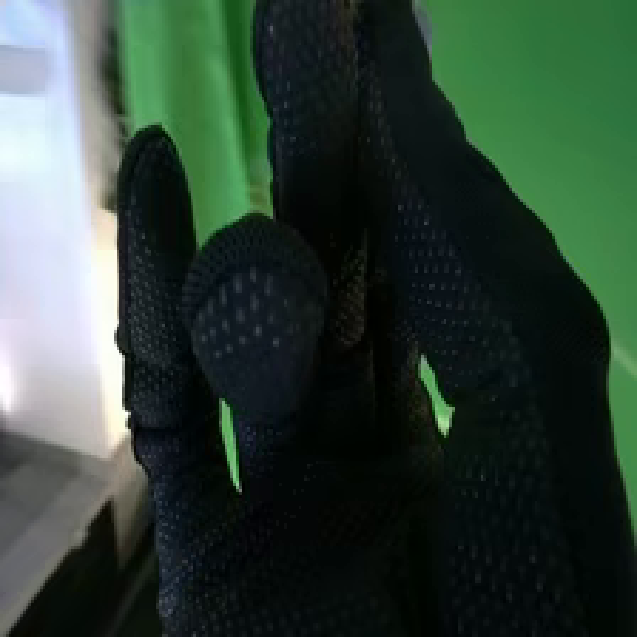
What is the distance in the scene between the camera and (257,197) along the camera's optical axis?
74.8 centimetres

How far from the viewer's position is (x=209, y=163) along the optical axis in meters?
0.739

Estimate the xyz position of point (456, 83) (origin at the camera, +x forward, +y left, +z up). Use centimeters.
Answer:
(53.5, -22.6, 21.9)

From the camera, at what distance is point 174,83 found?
69.8cm

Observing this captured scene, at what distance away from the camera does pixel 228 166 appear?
0.738m

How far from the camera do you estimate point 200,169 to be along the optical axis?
74.0 cm

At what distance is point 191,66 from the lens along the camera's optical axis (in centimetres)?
69.1

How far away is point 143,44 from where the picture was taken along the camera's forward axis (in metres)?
0.685

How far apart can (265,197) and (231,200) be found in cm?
8.2

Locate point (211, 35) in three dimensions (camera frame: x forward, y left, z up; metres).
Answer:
(0.678, 0.233, 0.335)

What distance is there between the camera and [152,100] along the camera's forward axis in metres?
0.709

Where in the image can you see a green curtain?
[555, 100]
